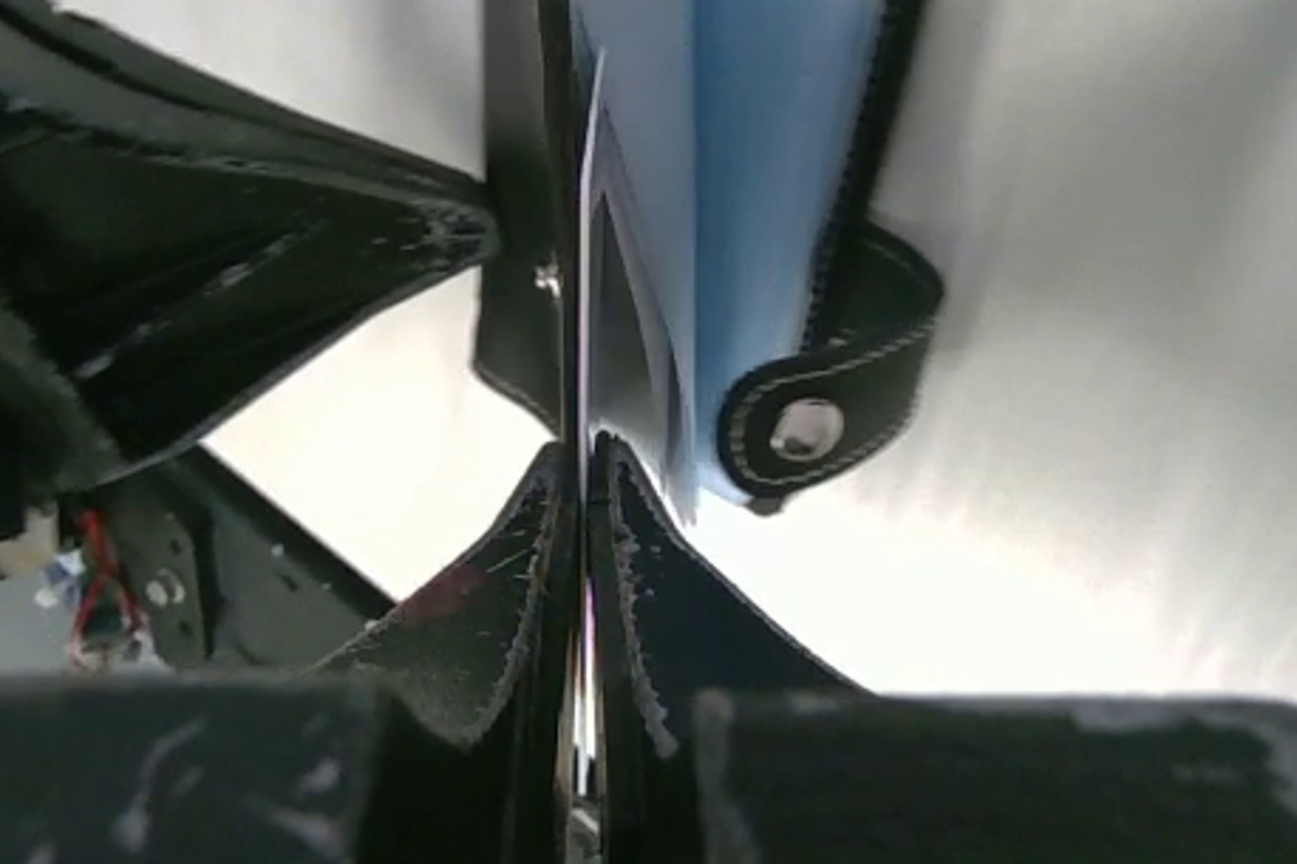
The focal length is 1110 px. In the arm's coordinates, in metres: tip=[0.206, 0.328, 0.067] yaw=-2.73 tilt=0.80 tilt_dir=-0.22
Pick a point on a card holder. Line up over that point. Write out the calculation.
Card holder: at (740, 32)
Spot straight below the gripper: (769, 347)
Offset right in the picture ≈ -0.010 m
Offset up in the picture ≈ 0.049 m
Picture right, in the arm's axes = (cos(yaw), sin(yaw)) = (cos(-2.73), sin(-2.73)) = (-0.916, -0.400)
Picture up, in the arm's axes = (-sin(yaw), cos(yaw)) = (0.400, -0.916)
Move = offset right × picture right + offset up × picture up = -0.010 × (-0.916, -0.400) + 0.049 × (0.400, -0.916) = (0.029, -0.041) m
Target = tip + move = (0.206, 0.328) + (0.029, -0.041) = (0.235, 0.287) m
Length of the move = √(0.029² + (-0.041)²) = 0.050 m
Lined up before moving (within 0.02 m)? 0.050 ≥ 0.02, so no
